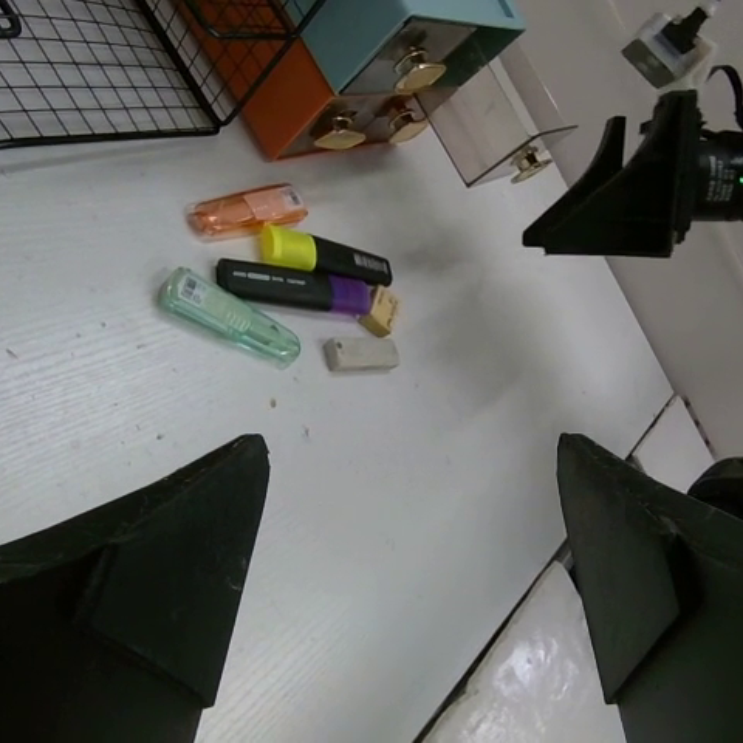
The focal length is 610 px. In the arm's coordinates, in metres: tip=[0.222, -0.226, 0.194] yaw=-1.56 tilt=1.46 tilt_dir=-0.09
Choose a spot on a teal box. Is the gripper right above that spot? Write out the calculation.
Teal box: pixel (356, 39)
Where the gripper would land: (131, 576)
Error right in the picture ≈ 0.015 m
Error up in the picture ≈ 0.284 m
Picture right, in the arm's axes = (cos(yaw), sin(yaw)) = (cos(-1.56), sin(-1.56)) = (0.011, -1.000)
Picture up, in the arm's axes = (-sin(yaw), cos(yaw)) = (1.000, 0.011)
Move = error right * picture right + error up * picture up = 0.015 * (0.011, -1.000) + 0.284 * (1.000, 0.011) = (0.284, -0.012) m
New position = tip + move = (0.222, -0.226) + (0.284, -0.012) = (0.506, -0.238) m
Length of the move = sqrt(0.284^2 + (-0.012)^2) = 0.284 m
Lined up (within 0.02 m)? 0.284 >= 0.02, so no
